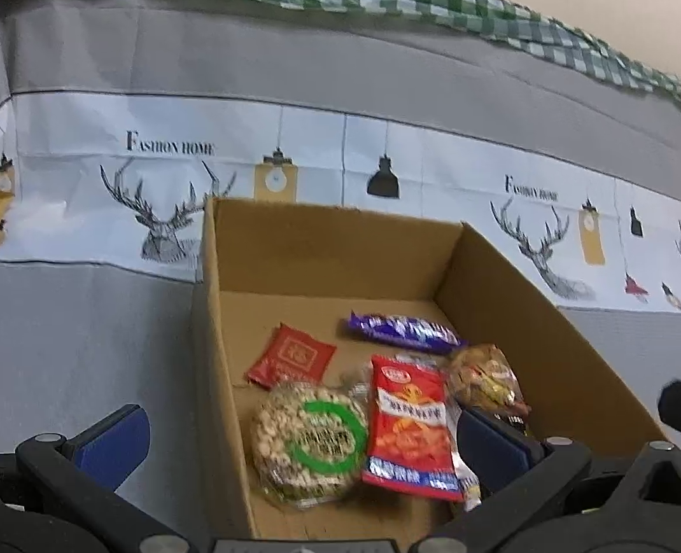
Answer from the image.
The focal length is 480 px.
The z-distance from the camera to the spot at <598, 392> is 0.327 metres.
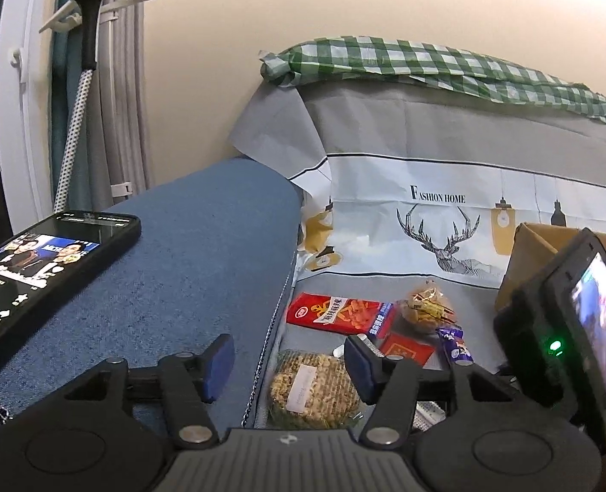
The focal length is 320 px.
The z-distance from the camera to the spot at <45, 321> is 0.101 metres.
